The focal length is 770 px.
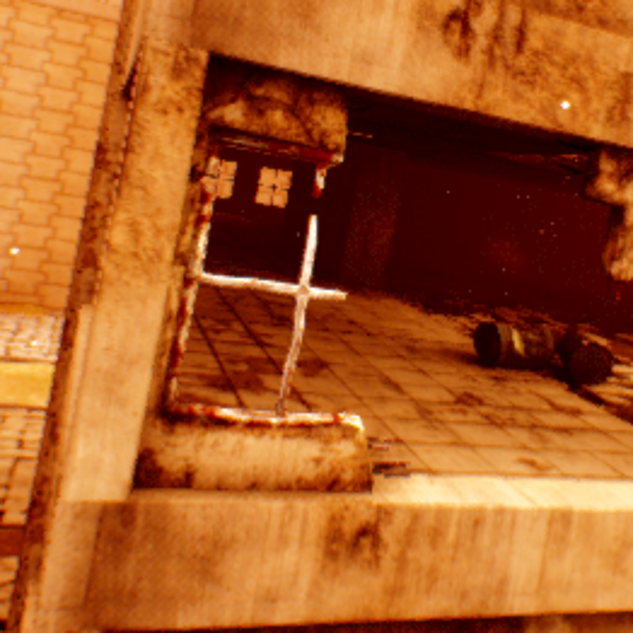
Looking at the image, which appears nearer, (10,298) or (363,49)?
(363,49)

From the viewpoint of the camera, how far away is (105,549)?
4353 millimetres

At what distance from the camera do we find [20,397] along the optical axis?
35278 millimetres

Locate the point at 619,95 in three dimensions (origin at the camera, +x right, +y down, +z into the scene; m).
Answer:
(1.93, -1.41, 4.56)

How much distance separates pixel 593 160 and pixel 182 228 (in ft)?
8.65

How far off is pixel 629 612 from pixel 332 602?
87.6 inches

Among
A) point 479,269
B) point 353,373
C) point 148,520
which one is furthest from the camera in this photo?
point 479,269

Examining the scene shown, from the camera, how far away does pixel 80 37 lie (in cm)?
4461

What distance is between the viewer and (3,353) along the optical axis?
38083 mm

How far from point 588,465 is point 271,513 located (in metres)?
2.87

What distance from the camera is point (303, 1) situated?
156 inches

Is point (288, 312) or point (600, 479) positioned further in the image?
point (288, 312)

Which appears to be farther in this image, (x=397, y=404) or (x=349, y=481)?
(x=397, y=404)

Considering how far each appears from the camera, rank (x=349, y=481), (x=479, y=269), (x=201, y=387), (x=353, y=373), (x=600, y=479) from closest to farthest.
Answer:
(x=349, y=481) → (x=600, y=479) → (x=201, y=387) → (x=353, y=373) → (x=479, y=269)

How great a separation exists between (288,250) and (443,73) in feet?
48.9

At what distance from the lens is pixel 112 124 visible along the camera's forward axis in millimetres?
8500

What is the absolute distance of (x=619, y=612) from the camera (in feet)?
18.1

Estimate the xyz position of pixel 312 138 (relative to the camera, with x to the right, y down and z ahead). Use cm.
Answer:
(-1, -102, 428)

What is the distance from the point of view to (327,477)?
4739 millimetres

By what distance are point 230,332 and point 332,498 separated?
444 centimetres

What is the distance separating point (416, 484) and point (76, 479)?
2019 millimetres

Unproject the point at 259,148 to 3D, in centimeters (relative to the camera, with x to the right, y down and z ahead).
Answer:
(-31, -96, 429)

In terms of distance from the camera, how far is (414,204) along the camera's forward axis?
66.3 feet
